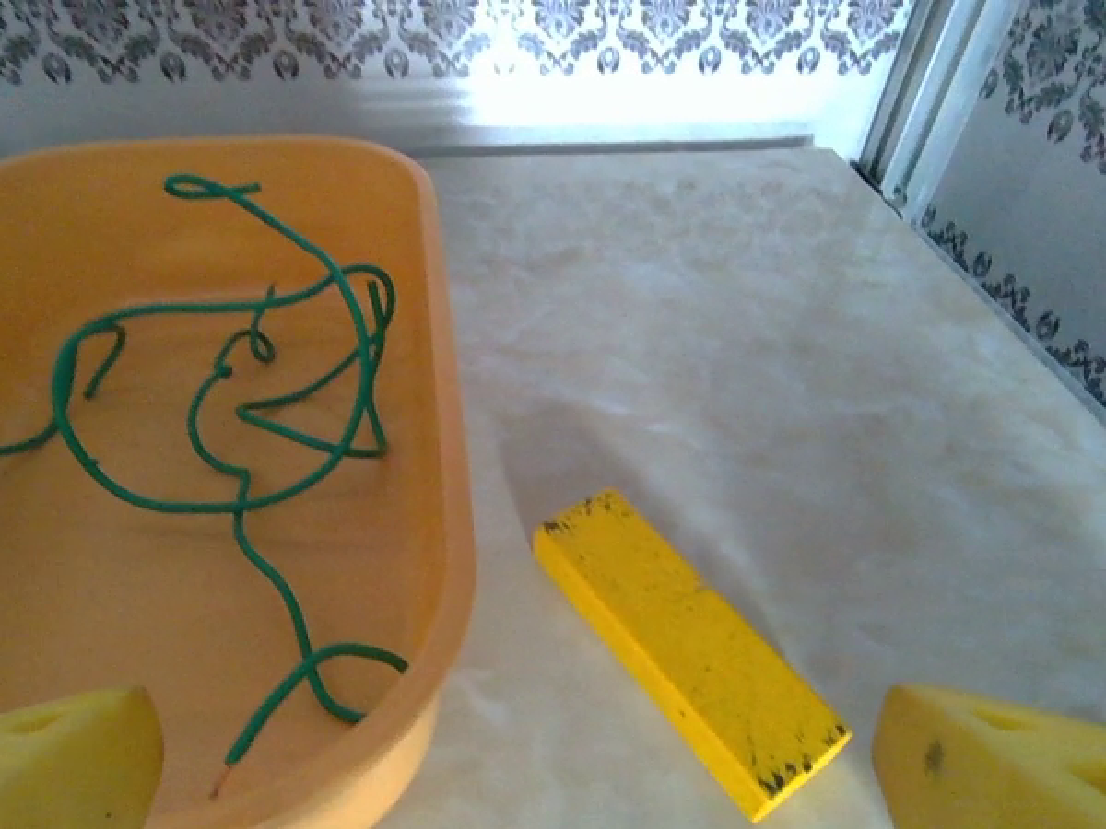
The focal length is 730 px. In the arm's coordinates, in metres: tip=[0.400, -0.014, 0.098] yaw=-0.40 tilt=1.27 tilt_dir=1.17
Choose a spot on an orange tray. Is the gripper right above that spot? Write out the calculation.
Orange tray: at (452, 479)
Where the gripper would land: below the image
Gap right in the image ≈ -0.014 m
Gap up in the image ≈ 0.060 m
Image right, in the arm's axes = (cos(yaw), sin(yaw)) = (cos(-0.40), sin(-0.40)) = (0.921, -0.389)
Image up, in the arm's axes = (-sin(yaw), cos(yaw)) = (0.389, 0.921)
Move = gap right × image right + gap up × image up = -0.014 × (0.921, -0.389) + 0.060 × (0.389, 0.921) = (0.010, 0.061) m
New position = tip + move = (0.400, -0.014) + (0.010, 0.061) = (0.410, 0.047) m
Length of the move = √(0.010² + 0.061²) = 0.062 m
Lined up (within 0.02 m)? 0.062 ≥ 0.02, so no
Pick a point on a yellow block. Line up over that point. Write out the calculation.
Yellow block: at (688, 649)
Where the gripper would land: below the image
Gap right in the image ≈ 0.043 m
Gap up in the image ≈ 0.053 m
Image right, in the arm's axes = (cos(yaw), sin(yaw)) = (cos(-0.40), sin(-0.40)) = (0.921, -0.389)
Image up, in the arm's axes = (-sin(yaw), cos(yaw)) = (0.389, 0.921)
Move = gap right × image right + gap up × image up = 0.043 × (0.921, -0.389) + 0.053 × (0.389, 0.921) = (0.060, 0.032) m
New position = tip + move = (0.400, -0.014) + (0.060, 0.032) = (0.460, 0.018) m
Length of the move = √(0.060² + 0.032²) = 0.068 m
Lined up before moving (within 0.02 m)? 0.068 ≥ 0.02, so no
